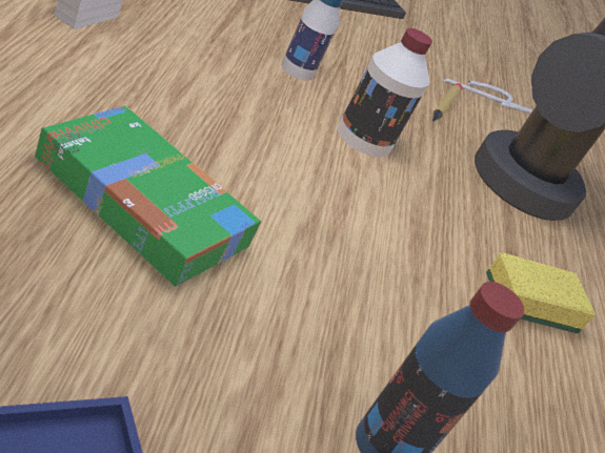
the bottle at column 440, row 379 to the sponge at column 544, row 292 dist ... 293 millimeters
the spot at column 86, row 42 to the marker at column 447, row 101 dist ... 467 millimeters
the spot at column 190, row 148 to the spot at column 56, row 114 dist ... 126 millimeters
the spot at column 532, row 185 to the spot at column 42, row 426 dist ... 617 millimeters
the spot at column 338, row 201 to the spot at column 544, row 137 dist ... 273 millimeters
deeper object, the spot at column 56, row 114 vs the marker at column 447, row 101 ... the marker at column 447, row 101
